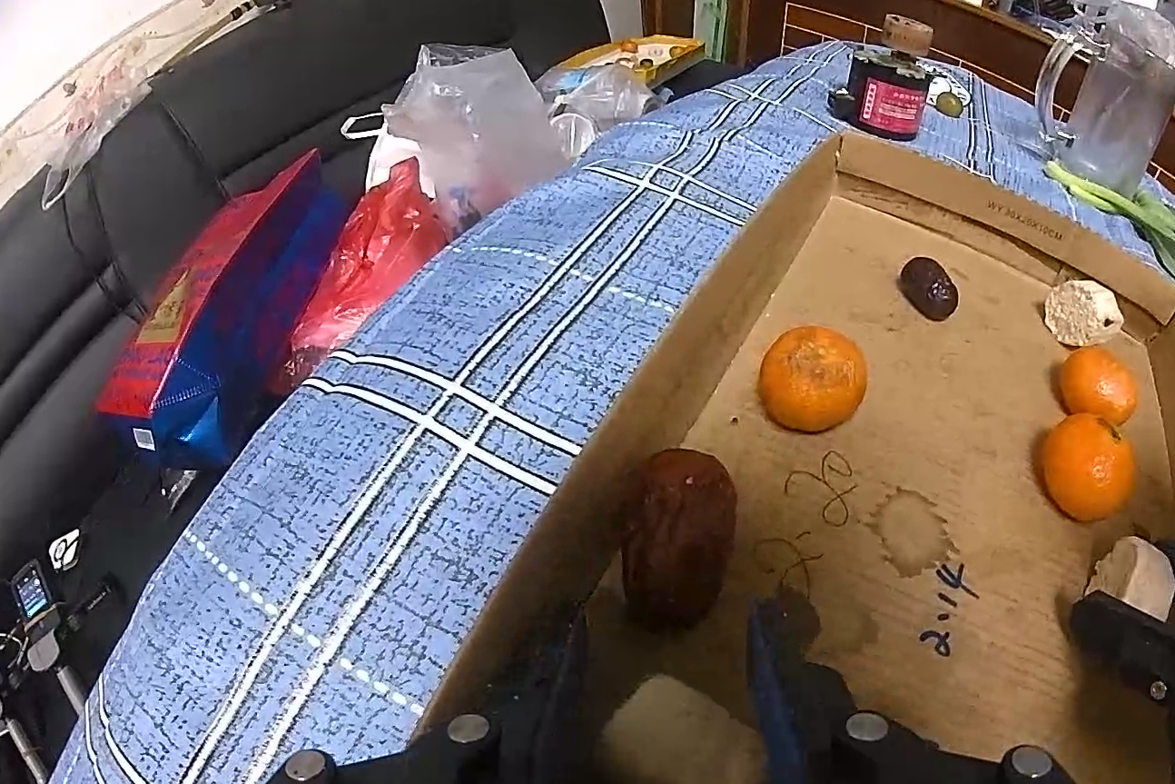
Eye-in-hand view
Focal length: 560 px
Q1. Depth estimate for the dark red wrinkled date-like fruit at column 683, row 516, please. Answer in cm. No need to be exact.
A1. 13

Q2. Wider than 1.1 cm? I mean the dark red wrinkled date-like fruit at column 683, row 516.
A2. yes

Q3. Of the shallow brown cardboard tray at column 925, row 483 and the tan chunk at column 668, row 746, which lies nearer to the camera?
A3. tan chunk

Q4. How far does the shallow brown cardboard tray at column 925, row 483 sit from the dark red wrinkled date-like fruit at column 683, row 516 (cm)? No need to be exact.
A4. 8

